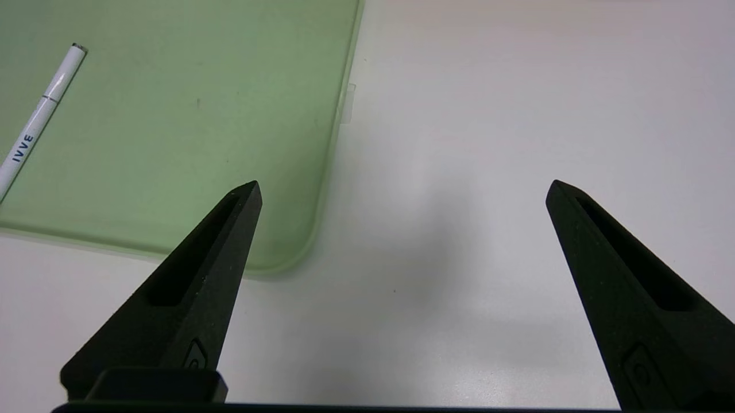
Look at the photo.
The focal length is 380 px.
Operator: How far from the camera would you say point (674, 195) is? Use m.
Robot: Approx. 0.232m.
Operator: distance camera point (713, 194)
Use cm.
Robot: Approx. 23.0cm.
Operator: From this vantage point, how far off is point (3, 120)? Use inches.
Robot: Approx. 11.1in.
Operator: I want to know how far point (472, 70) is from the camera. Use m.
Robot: Approx. 0.271m.
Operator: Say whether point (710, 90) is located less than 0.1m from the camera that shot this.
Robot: No.
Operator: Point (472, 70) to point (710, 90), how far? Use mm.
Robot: Approx. 159mm.
